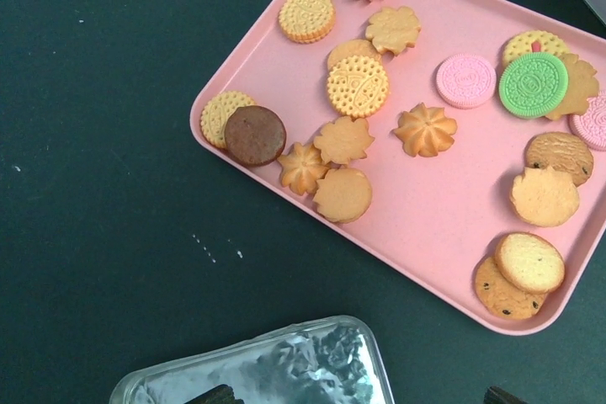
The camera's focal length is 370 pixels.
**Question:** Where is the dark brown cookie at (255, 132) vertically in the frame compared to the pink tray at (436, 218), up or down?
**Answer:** Up.

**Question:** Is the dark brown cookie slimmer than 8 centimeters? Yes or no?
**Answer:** Yes.

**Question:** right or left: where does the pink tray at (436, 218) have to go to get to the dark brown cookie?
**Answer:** Left.

